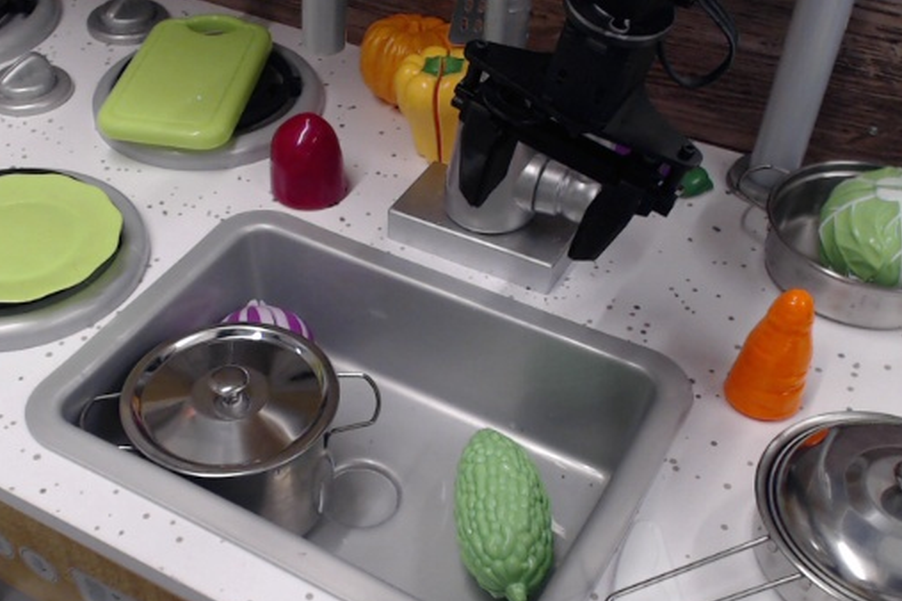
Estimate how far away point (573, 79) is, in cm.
40.6
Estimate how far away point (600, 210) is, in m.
0.437
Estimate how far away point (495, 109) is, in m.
0.438
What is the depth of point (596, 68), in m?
0.397
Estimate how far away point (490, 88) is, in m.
0.437
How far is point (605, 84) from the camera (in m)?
0.400
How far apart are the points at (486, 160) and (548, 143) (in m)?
0.028
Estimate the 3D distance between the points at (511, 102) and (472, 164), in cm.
3.1
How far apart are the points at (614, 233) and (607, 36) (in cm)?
9.2
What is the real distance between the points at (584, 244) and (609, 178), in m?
0.032
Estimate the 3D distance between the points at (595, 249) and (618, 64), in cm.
8.7
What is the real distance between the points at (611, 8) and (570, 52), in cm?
2.5
